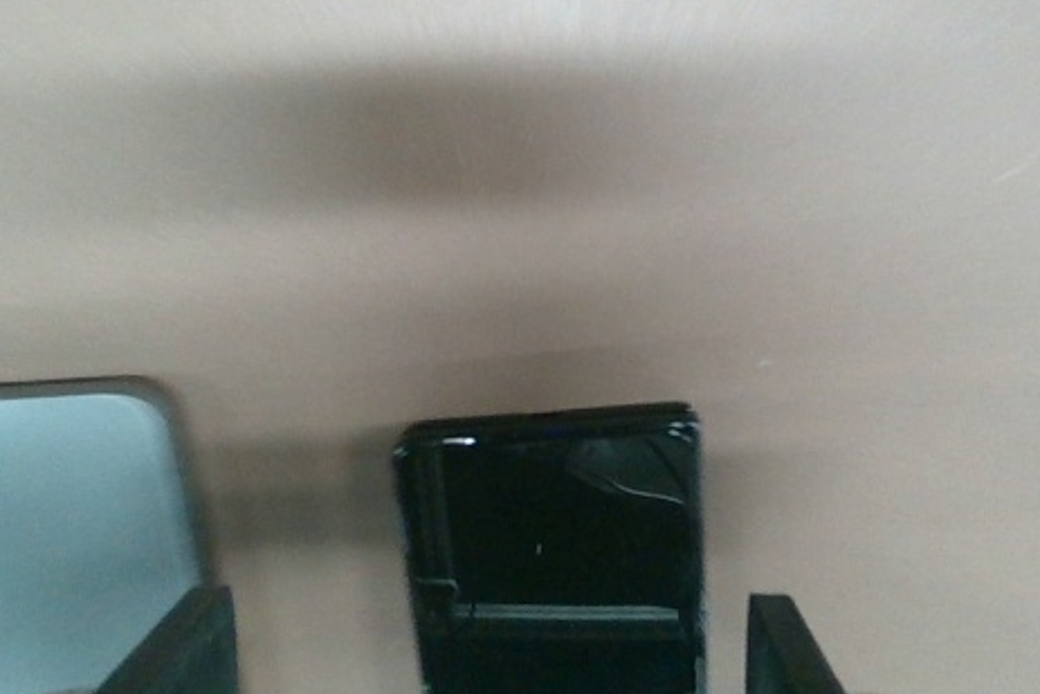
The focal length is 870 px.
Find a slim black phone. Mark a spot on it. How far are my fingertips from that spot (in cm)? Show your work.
Where the fingertips would meet: pixel (501, 614), depth ≈ 16.4 cm
Slim black phone: pixel (549, 524), depth ≈ 20.4 cm
Forward = object depth - fingertip depth = 20.4 - 16.4 = 4.0 cm
Right of the fingertips ≈ 0.9 cm
Down from the fingertips ≈ -0.7 cm
Straight-line distance = sqrt(forward^2 + right^2 + down^2) = sqrt(4.0^2 + 0.9^2 + (-0.7)^2) = 4.2 cm
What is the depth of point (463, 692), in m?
0.217
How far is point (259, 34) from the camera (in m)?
0.181
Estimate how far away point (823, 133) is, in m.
0.190
